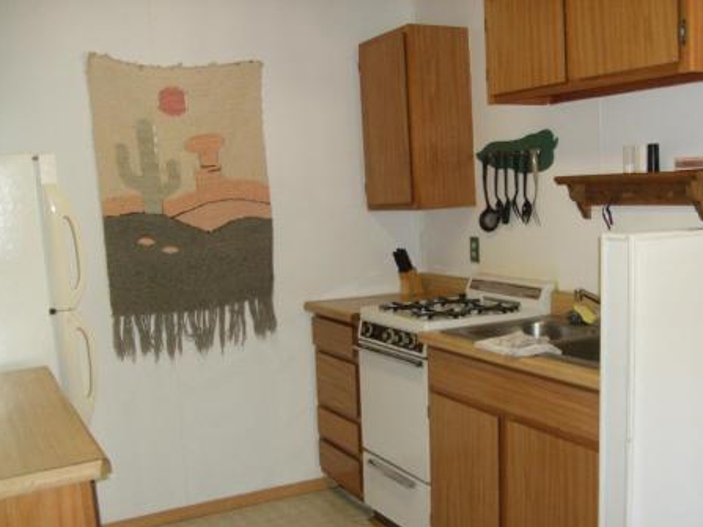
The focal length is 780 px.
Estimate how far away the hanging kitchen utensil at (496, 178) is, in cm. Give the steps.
Edges: (495, 155), (505, 223)
Physical size ≈ 30.5 cm
Size in pixels = sqrt((505 - 495)^2 + (223 - 155)^2) = 69 px
Distance from the camera = focal length * physical size / size in pixels = 780 * 30.5 / 69 = 344.8 cm
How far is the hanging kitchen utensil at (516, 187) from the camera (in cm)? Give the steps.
Edges: (514, 165), (515, 215)
Physical size ≈ 21.8 cm
Size in pixels = sqrt((515 - 514)^2 + (215 - 165)^2) = 50 px
Distance from the camera = focal length * physical size / size in pixels = 780 * 21.8 / 50 = 340.1 cm
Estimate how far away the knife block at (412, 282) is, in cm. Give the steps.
Edges: (411, 269), (411, 295)
Physical size ≈ 13.4 cm
Size in pixels = 295 - 269 = 26 px
Distance from the camera = focal length * physical size / size in pixels = 780 * 13.4 / 26 = 402.0 cm
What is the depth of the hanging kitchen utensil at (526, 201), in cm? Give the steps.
Edges: (526, 170), (526, 223)
Physical size ≈ 22.5 cm
Size in pixels = 223 - 170 = 53 px
Distance from the camera = focal length * physical size / size in pixels = 780 * 22.5 / 53 = 331.1 cm
